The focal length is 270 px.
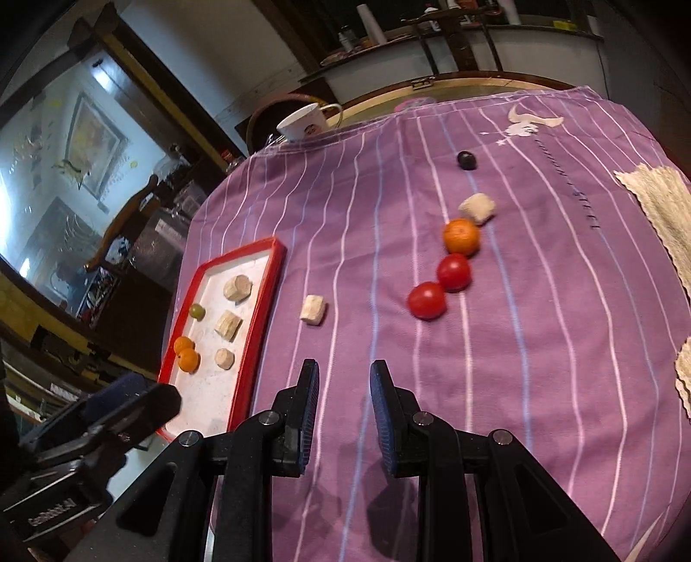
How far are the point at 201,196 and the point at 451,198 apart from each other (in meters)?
0.630

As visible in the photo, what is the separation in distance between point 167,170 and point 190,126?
40.4 cm

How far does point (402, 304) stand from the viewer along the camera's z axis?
239mm

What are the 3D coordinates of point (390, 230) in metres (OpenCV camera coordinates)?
(0.055, -0.078, 0.293)

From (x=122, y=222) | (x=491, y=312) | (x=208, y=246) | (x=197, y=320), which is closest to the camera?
(x=491, y=312)

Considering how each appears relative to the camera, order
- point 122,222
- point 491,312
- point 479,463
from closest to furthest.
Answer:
1. point 479,463
2. point 491,312
3. point 122,222

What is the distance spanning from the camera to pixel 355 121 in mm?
554

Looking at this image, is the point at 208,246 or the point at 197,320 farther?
the point at 208,246

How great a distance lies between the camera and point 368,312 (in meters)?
0.253

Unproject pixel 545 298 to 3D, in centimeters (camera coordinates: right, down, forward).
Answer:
(17.0, 0.0, 17.4)

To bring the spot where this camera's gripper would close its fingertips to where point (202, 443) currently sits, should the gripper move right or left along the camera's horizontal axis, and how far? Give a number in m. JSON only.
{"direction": "left", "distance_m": 0.043}

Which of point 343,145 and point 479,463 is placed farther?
point 343,145

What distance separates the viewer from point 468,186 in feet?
0.890

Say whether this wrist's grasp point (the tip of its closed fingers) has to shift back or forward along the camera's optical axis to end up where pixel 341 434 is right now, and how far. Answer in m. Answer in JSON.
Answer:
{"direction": "forward", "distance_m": 0.074}

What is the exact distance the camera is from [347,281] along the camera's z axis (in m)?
0.284

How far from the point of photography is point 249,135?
1.626 m

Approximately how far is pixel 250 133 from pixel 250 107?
0.209 meters

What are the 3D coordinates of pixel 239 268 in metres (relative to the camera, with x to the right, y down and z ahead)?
(-0.168, -0.049, 0.412)

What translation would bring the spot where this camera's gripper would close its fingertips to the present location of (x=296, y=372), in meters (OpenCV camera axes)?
(-0.047, 0.038, 0.127)

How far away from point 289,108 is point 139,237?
134.5cm

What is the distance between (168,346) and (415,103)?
695mm

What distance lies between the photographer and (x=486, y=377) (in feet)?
0.552

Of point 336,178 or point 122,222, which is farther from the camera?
point 122,222

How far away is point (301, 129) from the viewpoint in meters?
0.453

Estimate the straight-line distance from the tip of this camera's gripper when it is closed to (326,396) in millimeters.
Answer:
114

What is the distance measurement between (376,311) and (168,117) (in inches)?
69.20

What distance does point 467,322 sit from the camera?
0.202 metres
